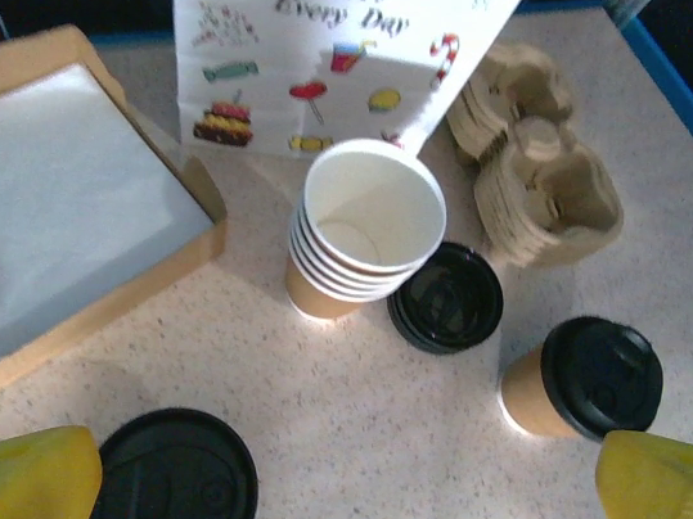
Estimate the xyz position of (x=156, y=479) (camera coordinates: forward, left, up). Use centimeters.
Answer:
(24.0, 9.4, -10.8)

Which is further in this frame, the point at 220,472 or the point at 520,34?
the point at 520,34

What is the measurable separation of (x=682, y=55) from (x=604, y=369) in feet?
1.917

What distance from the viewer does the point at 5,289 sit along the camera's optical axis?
0.336 m

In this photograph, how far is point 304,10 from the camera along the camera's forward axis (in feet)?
1.034

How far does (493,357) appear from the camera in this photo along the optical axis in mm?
435

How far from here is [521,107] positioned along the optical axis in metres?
0.501

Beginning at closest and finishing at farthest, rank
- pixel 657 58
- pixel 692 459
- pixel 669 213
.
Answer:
1. pixel 692 459
2. pixel 669 213
3. pixel 657 58

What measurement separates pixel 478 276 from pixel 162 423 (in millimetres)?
272

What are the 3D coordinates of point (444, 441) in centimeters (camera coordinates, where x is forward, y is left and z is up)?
(39.2, -7.7, -14.4)

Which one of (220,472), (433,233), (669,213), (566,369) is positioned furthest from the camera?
(669,213)

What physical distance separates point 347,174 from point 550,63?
279 millimetres

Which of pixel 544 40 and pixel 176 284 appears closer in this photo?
pixel 176 284

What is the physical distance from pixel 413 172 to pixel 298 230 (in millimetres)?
81

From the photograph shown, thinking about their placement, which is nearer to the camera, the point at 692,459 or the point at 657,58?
the point at 692,459

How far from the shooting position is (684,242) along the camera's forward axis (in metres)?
0.557

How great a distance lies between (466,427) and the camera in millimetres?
402

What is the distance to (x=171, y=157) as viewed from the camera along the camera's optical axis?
0.433 meters

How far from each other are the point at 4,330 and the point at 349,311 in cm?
23.7

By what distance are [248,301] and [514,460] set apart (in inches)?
9.84

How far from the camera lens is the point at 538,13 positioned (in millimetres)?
666

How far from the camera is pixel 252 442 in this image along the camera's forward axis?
0.355 metres

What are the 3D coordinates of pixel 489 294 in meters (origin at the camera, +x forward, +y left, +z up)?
(0.412, -0.117, -0.029)
